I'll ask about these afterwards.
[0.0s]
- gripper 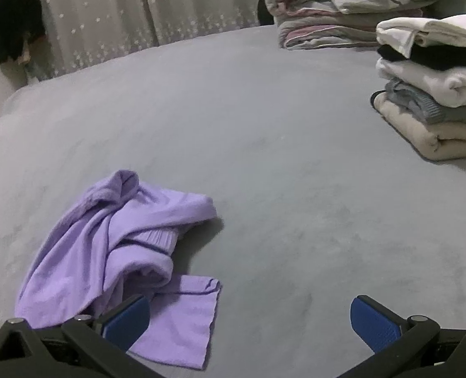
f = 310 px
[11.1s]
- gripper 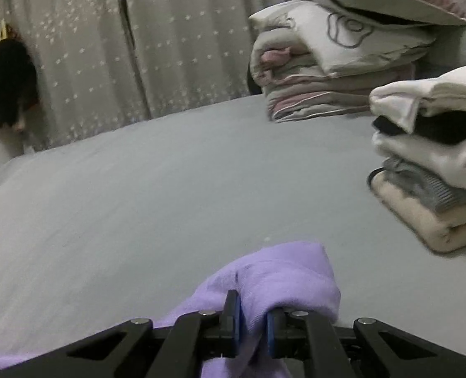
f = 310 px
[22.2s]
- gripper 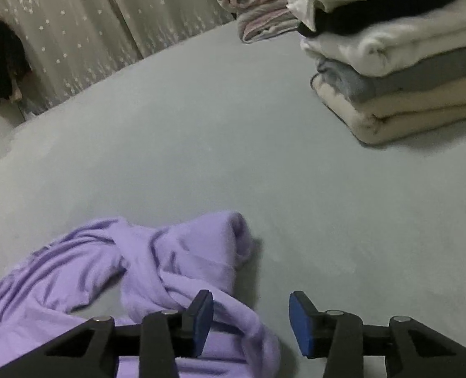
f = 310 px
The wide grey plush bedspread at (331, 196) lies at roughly 261 mm from the camera.
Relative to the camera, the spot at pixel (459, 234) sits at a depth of 179 mm.
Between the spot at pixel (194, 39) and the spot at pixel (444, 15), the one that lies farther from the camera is the spot at pixel (194, 39).
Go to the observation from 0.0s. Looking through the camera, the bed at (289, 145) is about 397 mm away.
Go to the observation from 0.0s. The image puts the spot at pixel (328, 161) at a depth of 355 mm.
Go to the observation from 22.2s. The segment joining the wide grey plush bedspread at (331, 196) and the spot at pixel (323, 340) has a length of 191 mm.
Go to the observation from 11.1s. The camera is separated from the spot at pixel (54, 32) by 2065 mm.
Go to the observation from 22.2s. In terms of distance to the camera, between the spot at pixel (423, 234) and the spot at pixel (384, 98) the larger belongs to the spot at pixel (384, 98).
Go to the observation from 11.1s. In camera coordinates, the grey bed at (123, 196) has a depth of 585 mm.
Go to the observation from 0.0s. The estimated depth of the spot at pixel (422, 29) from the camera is 250 mm.
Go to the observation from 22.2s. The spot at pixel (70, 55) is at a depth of 2192 mm.
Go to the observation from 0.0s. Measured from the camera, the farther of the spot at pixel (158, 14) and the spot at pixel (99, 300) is the spot at pixel (158, 14).
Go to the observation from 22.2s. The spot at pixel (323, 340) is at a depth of 84 mm.
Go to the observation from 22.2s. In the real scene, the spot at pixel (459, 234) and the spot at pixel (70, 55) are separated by 2796 mm, point to point.
